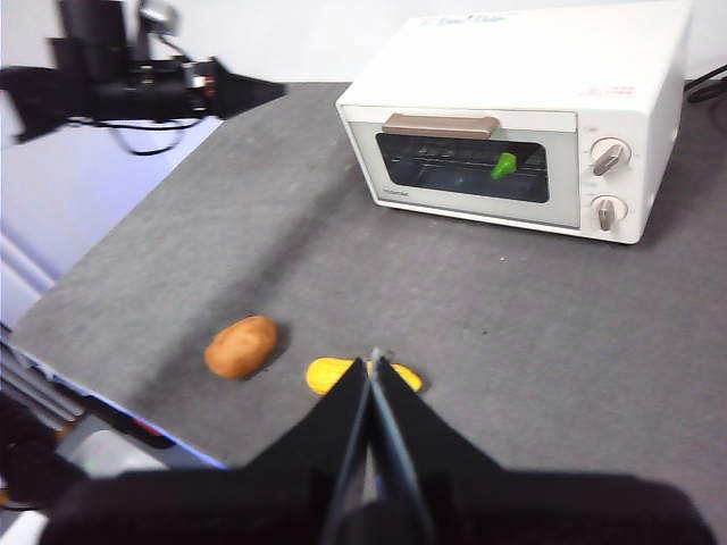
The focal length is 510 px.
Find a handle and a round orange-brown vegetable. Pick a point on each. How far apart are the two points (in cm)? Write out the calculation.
Handle: at (412, 125), depth ≈ 58.0 cm
Round orange-brown vegetable: at (239, 351), depth ≈ 62.8 cm
Difference across the image ≈ 33.7 cm
Depth difference = 62.8 − 58.0 = 4.8 cm
Straight-line distance = √(difference across the image² + depth difference²) = √(33.7² + 4.8²) = 34.0 cm
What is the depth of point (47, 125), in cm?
50.7
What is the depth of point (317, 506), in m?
0.062
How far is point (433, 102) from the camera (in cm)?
57.4
